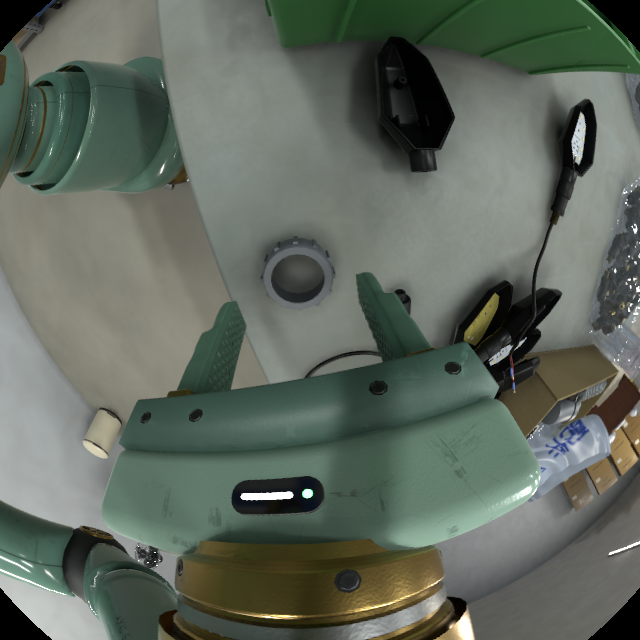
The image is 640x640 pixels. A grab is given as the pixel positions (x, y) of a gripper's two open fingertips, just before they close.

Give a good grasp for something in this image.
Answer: [[249, 271], [346, 271]]

